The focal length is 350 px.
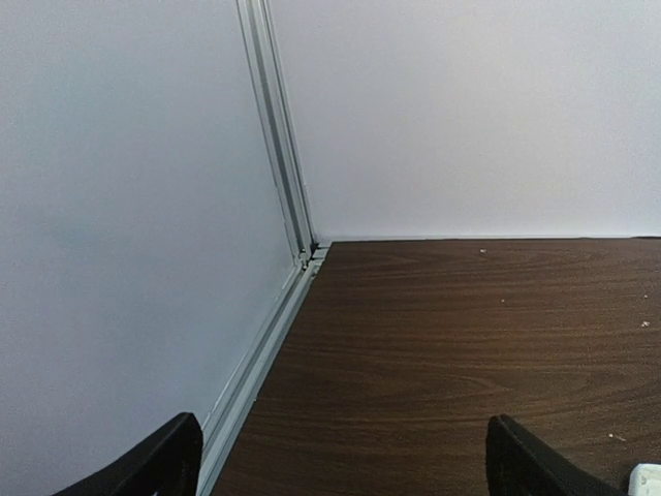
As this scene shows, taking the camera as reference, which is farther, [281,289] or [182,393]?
[281,289]

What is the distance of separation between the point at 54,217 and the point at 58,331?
68mm

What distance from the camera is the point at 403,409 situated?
0.238 meters

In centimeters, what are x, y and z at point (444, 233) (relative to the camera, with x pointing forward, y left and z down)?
(46.3, -14.5, -3.5)

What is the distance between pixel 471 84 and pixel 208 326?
397mm

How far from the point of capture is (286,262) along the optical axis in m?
0.490

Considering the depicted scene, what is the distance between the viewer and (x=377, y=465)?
201 mm

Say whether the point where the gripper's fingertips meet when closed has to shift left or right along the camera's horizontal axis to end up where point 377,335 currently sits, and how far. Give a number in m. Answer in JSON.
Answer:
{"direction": "right", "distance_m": 0.034}

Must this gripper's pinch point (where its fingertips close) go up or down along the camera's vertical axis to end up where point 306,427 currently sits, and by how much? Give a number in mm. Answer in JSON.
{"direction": "down", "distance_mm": 72}

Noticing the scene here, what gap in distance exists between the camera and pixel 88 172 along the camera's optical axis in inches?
7.18

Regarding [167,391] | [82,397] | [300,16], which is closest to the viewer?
[82,397]

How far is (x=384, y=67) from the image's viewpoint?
37.9cm

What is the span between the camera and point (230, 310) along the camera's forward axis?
34.8cm

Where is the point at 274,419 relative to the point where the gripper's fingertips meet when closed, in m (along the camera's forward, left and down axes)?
(0.153, 0.051, 0.071)

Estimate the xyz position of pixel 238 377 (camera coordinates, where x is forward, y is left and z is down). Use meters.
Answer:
(0.319, 0.099, 0.117)

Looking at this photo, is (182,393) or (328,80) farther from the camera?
(328,80)

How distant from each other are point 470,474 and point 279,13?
51.7 cm

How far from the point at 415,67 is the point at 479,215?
0.209 metres

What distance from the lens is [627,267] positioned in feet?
1.052

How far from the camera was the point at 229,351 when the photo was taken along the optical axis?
0.338m

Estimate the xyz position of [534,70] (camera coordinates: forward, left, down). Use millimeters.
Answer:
(331, -235, -225)

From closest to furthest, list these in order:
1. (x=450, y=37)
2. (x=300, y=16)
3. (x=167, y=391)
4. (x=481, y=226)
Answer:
(x=167, y=391)
(x=450, y=37)
(x=300, y=16)
(x=481, y=226)

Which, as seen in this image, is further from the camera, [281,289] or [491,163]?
[281,289]

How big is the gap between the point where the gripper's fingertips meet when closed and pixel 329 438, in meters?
0.152

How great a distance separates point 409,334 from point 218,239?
207 mm

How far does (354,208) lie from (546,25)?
35.7 centimetres

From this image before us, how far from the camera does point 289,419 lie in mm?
245
